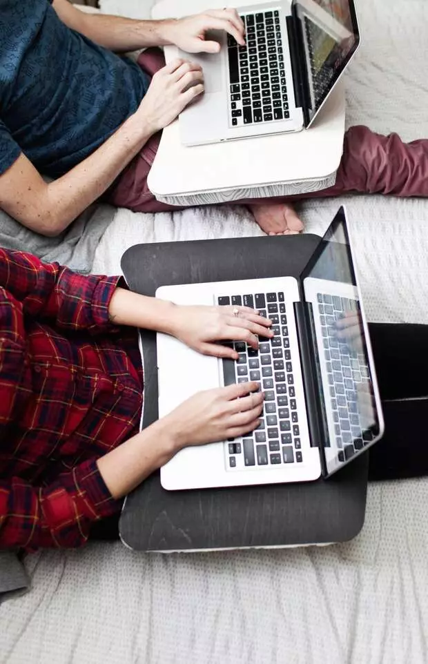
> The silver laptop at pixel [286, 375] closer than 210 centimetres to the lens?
Yes.
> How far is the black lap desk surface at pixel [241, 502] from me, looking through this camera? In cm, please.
111 centimetres.
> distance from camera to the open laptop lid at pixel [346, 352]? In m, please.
1.05 metres.
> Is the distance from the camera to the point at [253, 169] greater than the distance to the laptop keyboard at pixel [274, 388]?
Yes.
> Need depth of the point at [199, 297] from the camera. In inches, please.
48 inches.
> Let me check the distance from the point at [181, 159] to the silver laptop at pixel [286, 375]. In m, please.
0.48 metres.
